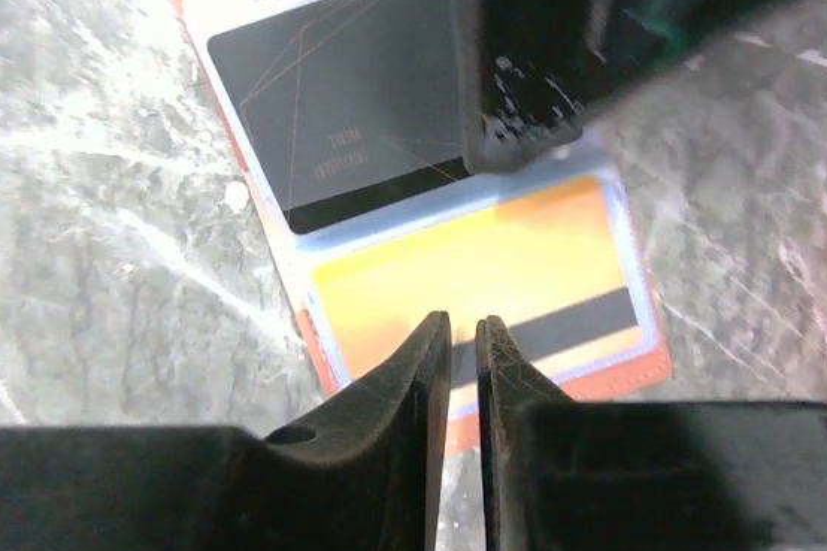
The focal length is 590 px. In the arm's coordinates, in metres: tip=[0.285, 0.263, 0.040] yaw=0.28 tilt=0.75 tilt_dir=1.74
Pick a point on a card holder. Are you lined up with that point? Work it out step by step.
Card holder: at (317, 12)
Where the gripper would land if lowered straight down: (468, 303)
Error right in the image ≈ -0.037 m
Error up in the image ≈ 0.076 m
Image right, in the arm's axes = (cos(yaw), sin(yaw)) = (cos(0.28), sin(0.28)) = (0.961, 0.276)
Image up, in the arm's axes = (-sin(yaw), cos(yaw)) = (-0.276, 0.961)
Move = error right · image right + error up · image up = -0.037 · (0.961, 0.276) + 0.076 · (-0.276, 0.961) = (-0.057, 0.063) m
Goal = tip + move = (0.285, 0.263) + (-0.057, 0.063) = (0.228, 0.326) m
Distance to move = √((-0.057)² + 0.063²) = 0.085 m
Lined up (within 0.02 m)? 0.085 ≥ 0.02, so no
